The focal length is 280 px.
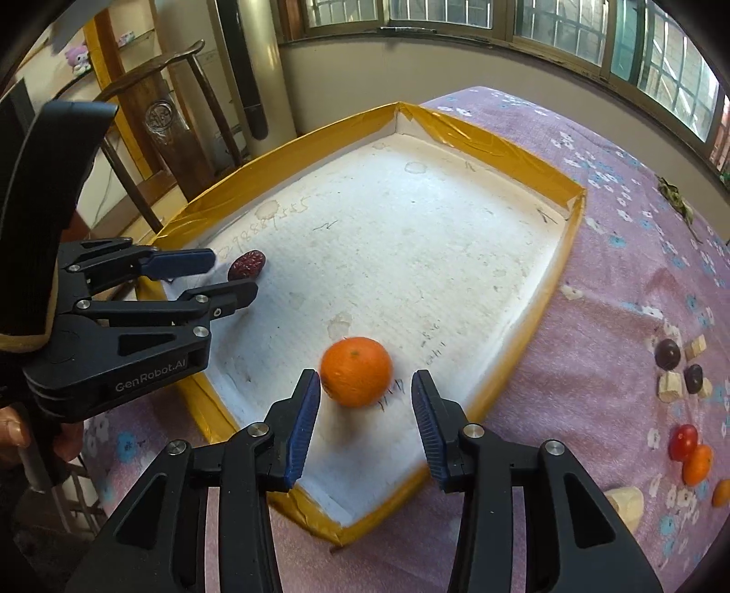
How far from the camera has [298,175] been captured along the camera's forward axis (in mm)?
241

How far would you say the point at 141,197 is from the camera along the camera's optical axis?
21.80 inches

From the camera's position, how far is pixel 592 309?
159 millimetres

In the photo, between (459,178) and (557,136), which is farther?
(557,136)

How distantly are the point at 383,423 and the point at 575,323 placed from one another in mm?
150

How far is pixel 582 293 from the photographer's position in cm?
16.6

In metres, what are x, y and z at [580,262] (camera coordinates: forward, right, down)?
(0.186, 0.187, -0.036)

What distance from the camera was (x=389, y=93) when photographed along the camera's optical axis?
1.185 meters

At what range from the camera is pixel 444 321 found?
0.540 feet

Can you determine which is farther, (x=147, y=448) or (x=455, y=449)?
(x=147, y=448)

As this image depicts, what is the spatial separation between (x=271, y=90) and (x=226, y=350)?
177.2 cm

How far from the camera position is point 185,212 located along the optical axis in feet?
0.578

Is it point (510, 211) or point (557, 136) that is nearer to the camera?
point (510, 211)

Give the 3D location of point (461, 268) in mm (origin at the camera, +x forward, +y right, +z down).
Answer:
(185, 68, -25)

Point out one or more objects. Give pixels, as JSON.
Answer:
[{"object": "purple cloth", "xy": [607, 256]}]

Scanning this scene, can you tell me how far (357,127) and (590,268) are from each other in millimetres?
263

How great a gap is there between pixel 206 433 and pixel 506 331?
172mm

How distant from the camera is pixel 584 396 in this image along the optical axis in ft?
0.423
